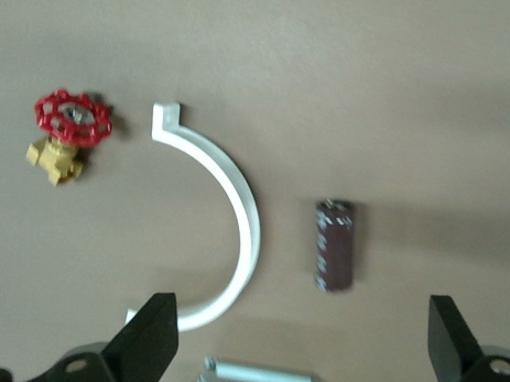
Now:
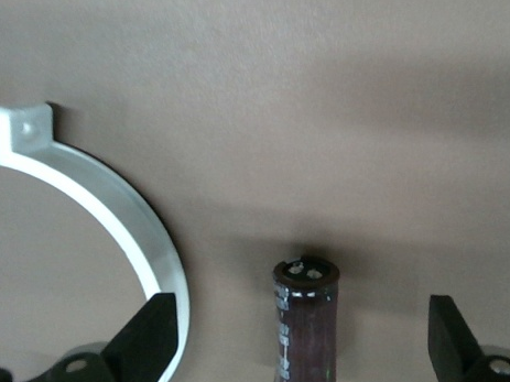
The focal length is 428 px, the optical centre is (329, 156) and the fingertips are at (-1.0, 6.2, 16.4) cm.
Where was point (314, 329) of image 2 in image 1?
[341, 240]
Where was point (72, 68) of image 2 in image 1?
[193, 81]
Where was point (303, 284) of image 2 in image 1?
[334, 213]
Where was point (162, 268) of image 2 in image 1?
[246, 203]
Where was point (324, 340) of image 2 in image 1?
[347, 249]
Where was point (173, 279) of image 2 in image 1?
[251, 212]
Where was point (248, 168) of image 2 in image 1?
[301, 144]
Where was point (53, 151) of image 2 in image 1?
[181, 132]
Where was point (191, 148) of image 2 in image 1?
[265, 131]
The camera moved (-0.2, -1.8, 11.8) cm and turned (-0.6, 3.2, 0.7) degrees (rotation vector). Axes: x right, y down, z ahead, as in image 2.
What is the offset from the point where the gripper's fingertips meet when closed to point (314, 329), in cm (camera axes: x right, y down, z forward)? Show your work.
Same point in image 1: (341, 240)
Lens distortion: small
Without the rotation = (341, 240) rotated by (0.6, -3.2, -0.7) degrees = (318, 235)
Disparity in y = 235 - 329 = -94 px
Pixels from centre = 235 - 156 = 79 px
Depth = (focal length * move down - pixels from centre * move ahead) / disparity = (428 * (-1.8) - 79 * 11.8) / (-94) = (-770.4 - 932.2) / (-94) = -1702.6 / (-94) = 18.1 cm
Right of the camera = (x - centre x) * depth / focal length = (314 - 329) * 18.1 / 428 = -0.6 cm
Down from the camera = (y - centre y) * depth / focal length = (329 - 156) * 18.1 / 428 = 7.3 cm
From the fingertips = (right, down, depth) - fingertips = (-0.6, 7.3, 18.1) - (-1.0, 6.2, 16.4) = (0.4, 1.1, 1.7) cm
If I closed now, would that point be between the fingertips? no
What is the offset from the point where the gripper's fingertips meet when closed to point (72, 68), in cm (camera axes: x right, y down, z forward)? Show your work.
Same point in image 1: (193, 81)
Lens distortion: small
Without the rotation = (193, 81) rotated by (0.6, -3.2, -0.7) degrees = (165, 77)
Disparity in x = 165 - 72 = 93 px
Pixels from centre = 165 - 329 = -164 px
Depth = (focal length * move right - pixels from centre * move ahead) / disparity = (428 * (-0.2) - (-164) * 11.8) / 93 = (-85.6 - (-1935.2)) / 93 = 1849.6 / 93 = 19.9 cm
Right of the camera ~ -12.1 cm
Down from the camera ~ -4.1 cm
From the fingertips = (right, down, depth) - fingertips = (-12.1, -4.1, 19.9) - (-1.0, 6.2, 16.4) = (-11.1, -10.3, 3.5) cm
If I closed now, would that point be between the fingertips? no
